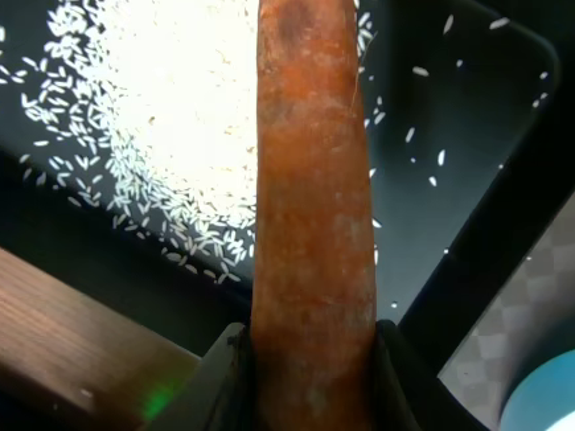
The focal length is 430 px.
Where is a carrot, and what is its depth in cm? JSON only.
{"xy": [313, 320], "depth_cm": 8.0}
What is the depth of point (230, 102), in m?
0.191
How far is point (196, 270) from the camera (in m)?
0.212
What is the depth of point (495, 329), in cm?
19.7
